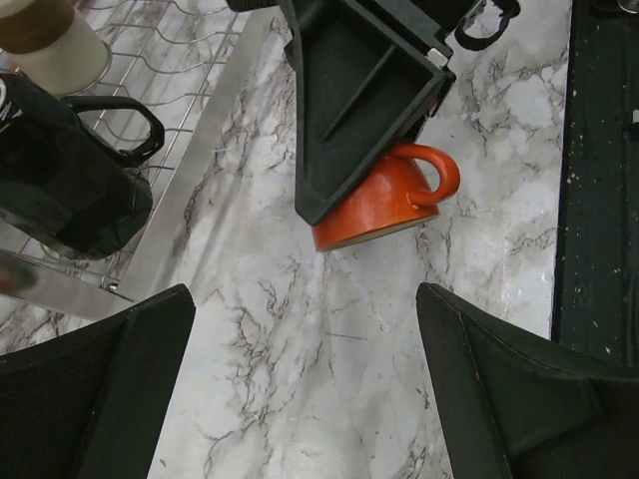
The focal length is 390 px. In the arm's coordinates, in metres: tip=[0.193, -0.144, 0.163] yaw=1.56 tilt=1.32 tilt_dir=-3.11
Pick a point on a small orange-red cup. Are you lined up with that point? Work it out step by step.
Small orange-red cup: pixel (393, 200)
Where the gripper would land if it went straight down: (344, 359)
Error right in the picture ≈ 0.038 m
Error up in the picture ≈ 0.044 m
Picture right, in the arm's axes = (cos(yaw), sin(yaw)) = (cos(1.56), sin(1.56)) = (0.011, 1.000)
Picture up, in the arm's axes = (-sin(yaw), cos(yaw)) = (-1.000, 0.011)
Move = error right × picture right + error up × picture up = 0.038 × (0.011, 1.000) + 0.044 × (-1.000, 0.011) = (-0.044, 0.038) m
New position = tip + move = (0.193, -0.144) + (-0.044, 0.038) = (0.149, -0.106) m
Length of the move = √((-0.044)² + 0.038²) = 0.058 m
Lined up (within 0.02 m)? 0.058 ≥ 0.02, so no
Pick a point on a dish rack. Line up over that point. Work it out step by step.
Dish rack: pixel (172, 47)
Where the gripper would land if it went straight down: (344, 359)
Error right in the picture ≈ -0.183 m
Error up in the picture ≈ 0.345 m
Picture right, in the arm's axes = (cos(yaw), sin(yaw)) = (cos(1.56), sin(1.56)) = (0.011, 1.000)
Picture up, in the arm's axes = (-sin(yaw), cos(yaw)) = (-1.000, 0.011)
Move = error right × picture right + error up × picture up = -0.183 × (0.011, 1.000) + 0.345 × (-1.000, 0.011) = (-0.347, -0.179) m
New position = tip + move = (0.193, -0.144) + (-0.347, -0.179) = (-0.154, -0.323) m
Length of the move = √((-0.347)² + (-0.179)²) = 0.390 m
Already lined up (within 0.02 m)? 0.390 ≥ 0.02, so no
